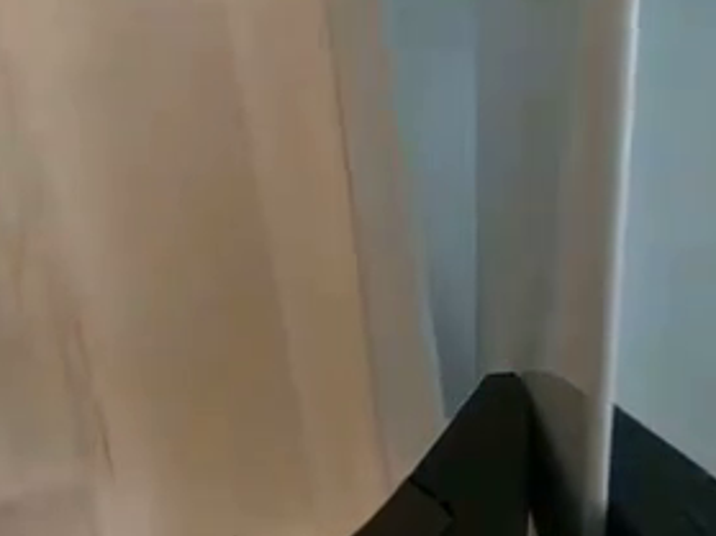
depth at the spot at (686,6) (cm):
19.7
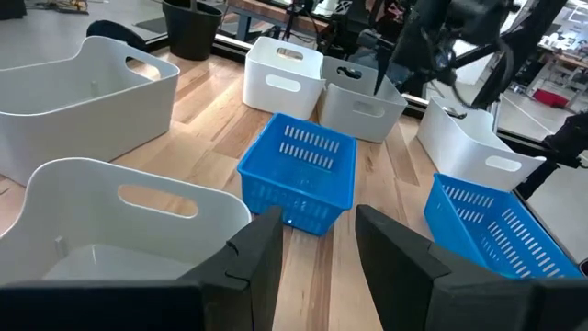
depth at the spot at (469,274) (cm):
5.9
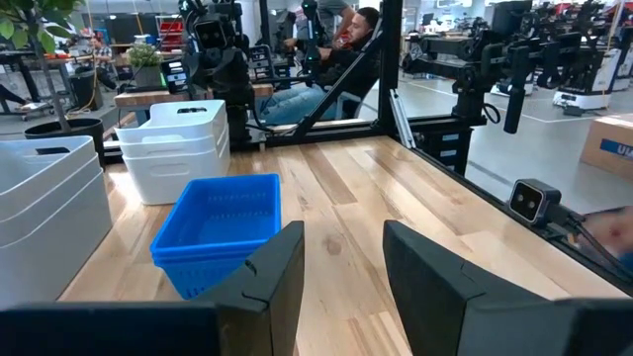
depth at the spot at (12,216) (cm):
27.7
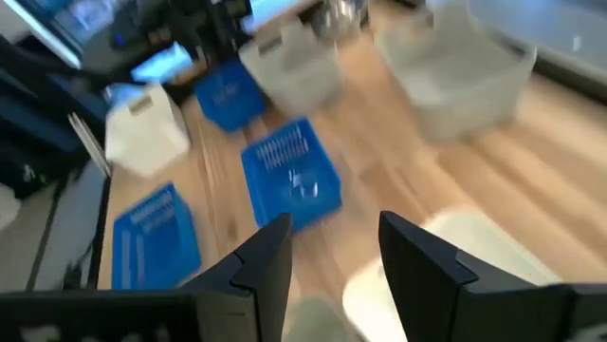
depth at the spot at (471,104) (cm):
35.3
